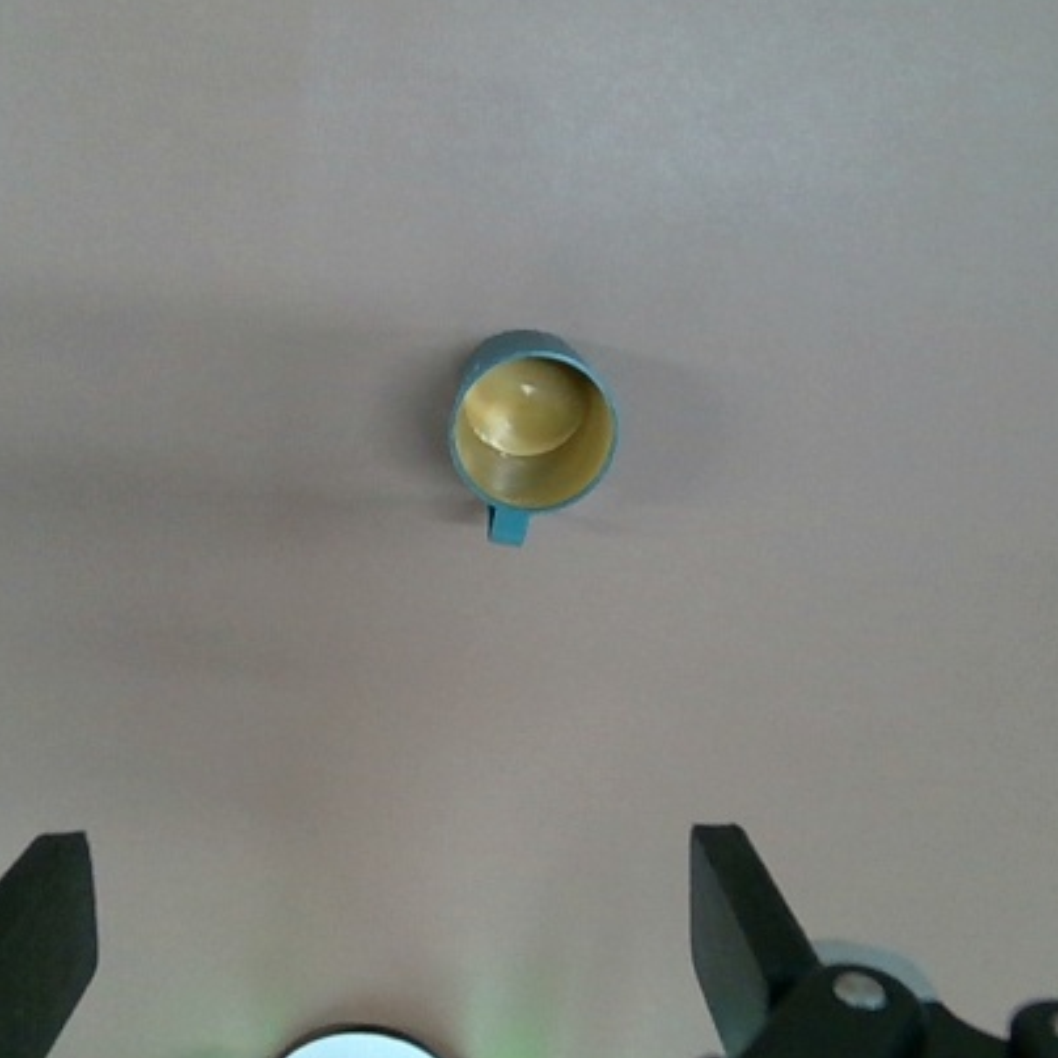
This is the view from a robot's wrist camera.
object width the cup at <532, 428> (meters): 0.09
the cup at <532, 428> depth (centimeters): 58
